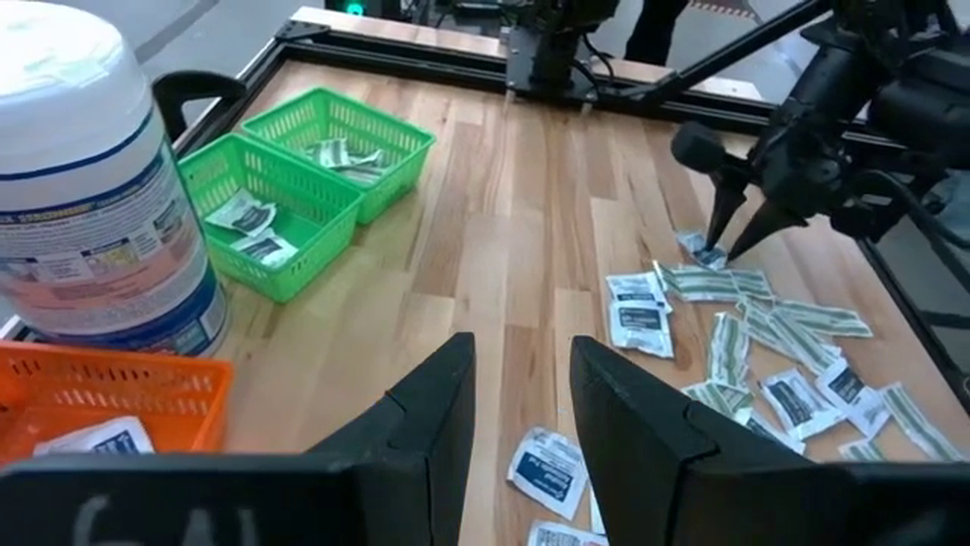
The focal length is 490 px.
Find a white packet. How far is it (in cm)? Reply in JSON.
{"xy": [547, 475], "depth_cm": 33.6}
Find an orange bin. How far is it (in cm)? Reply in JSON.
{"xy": [71, 387], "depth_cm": 30.8}
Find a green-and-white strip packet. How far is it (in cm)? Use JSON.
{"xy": [917, 426], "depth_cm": 40.3}
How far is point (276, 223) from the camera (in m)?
0.46
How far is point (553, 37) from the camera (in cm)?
63.5
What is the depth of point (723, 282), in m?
0.49
